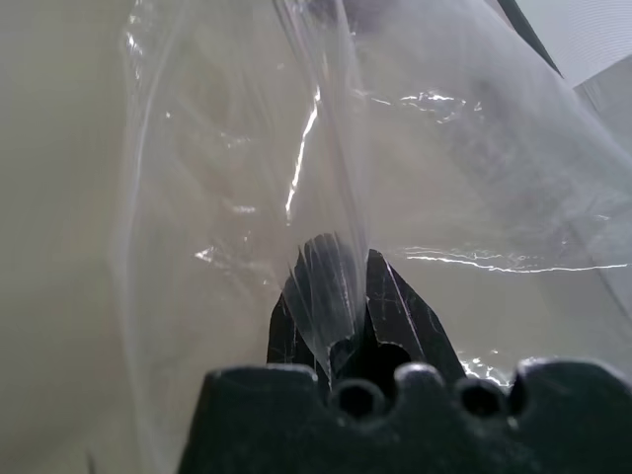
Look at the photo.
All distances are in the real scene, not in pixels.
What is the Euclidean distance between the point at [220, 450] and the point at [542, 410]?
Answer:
5.4 cm.
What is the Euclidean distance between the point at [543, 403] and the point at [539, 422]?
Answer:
0.4 cm.
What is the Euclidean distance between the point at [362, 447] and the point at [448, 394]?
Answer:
1.8 cm.
